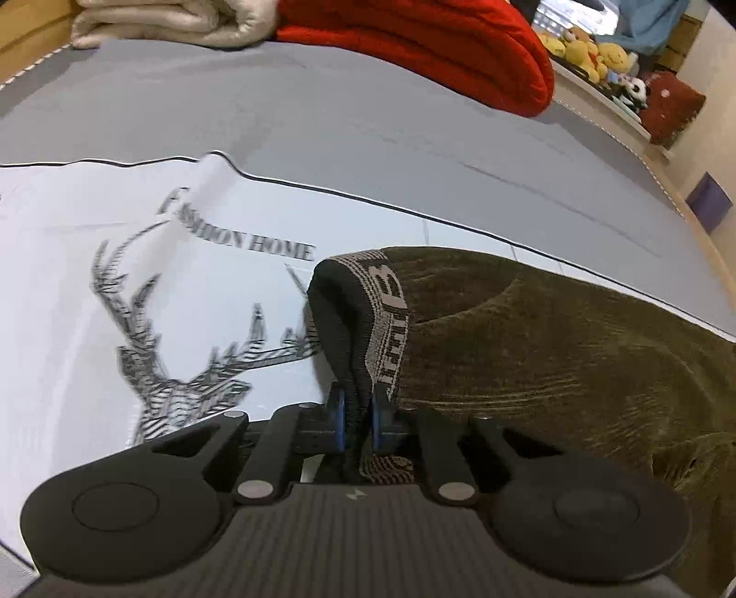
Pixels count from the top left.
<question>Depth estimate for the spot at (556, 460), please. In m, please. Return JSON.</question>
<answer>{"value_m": 0.064}</answer>
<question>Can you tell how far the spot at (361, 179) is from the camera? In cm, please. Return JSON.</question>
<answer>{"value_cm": 30.9}</answer>
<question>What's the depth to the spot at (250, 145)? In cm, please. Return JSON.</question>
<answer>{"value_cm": 29.8}</answer>
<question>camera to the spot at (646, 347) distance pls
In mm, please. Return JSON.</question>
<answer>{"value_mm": 270}</answer>
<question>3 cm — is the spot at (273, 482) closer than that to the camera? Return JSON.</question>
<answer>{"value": false}</answer>
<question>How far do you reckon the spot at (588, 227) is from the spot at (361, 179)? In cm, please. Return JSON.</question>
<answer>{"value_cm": 34.7}</answer>
